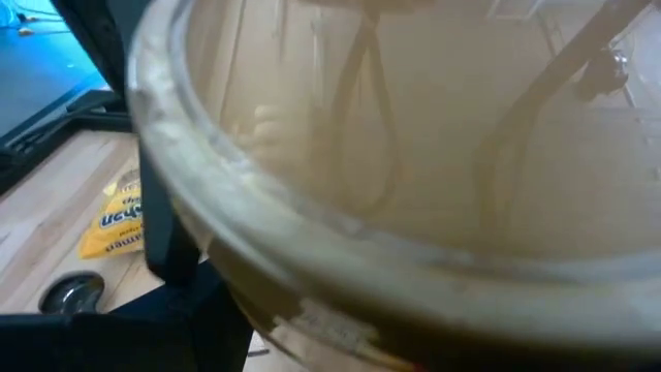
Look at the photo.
- Estimate the extra distance from the camera to point [108, 127] compared with point [75, 237].
- ~6 inches
- Is point [33, 37] further back in the scene than point [50, 185]?
- yes
- So how far away from us is point [121, 277] in this picture?
- ~12 inches
- What distance separates point [37, 166] from the camera?
- ~16 inches
- Looking at this photo, what's the depth of point [69, 206]?
- ~14 inches
- Judging from the image, how far is point [121, 277] from point [33, 37]?
- ~158 inches
- I'd like to know the distance between point [108, 127] and point [50, 185].
- ~5 inches
